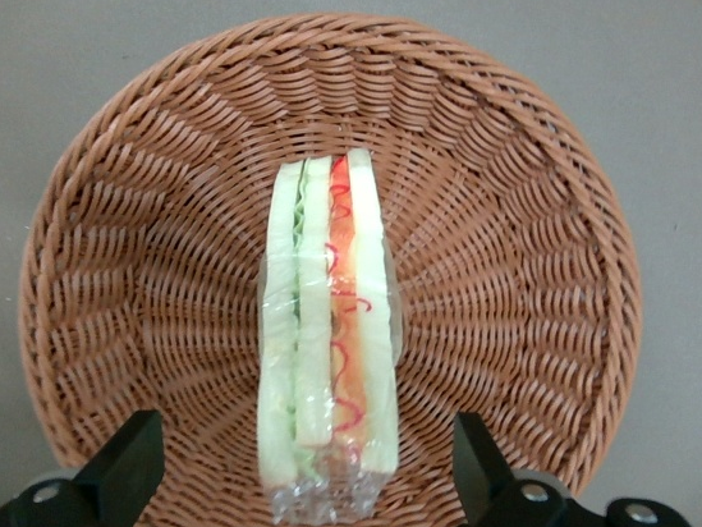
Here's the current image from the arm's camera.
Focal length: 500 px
1. What distance is the basket near (536, 241) from the camera at?
(1) 9.2 cm (2) 25.9 cm (3) 13.0 cm (4) 18.3 cm
2
2. Point (207, 367) — depth?
(1) 17.9 cm (2) 27.8 cm (3) 11.5 cm
2
3. Need depth of point (610, 170) from the camera.
(1) 73.9 cm (2) 27.9 cm (3) 45.4 cm
2
4. Which sits in front relative to the camera, point (541, 411) or the sandwich near (324, 344)?
(1) the sandwich near (324, 344) (2) point (541, 411)
1
5. Guess how far point (125, 143) is from the lens.
(1) 35.2 cm (2) 22.7 cm (3) 14.6 cm
2
6. From where the camera sits, does point (326, 132) lie nearer than point (273, 321)?
(1) No (2) Yes
1
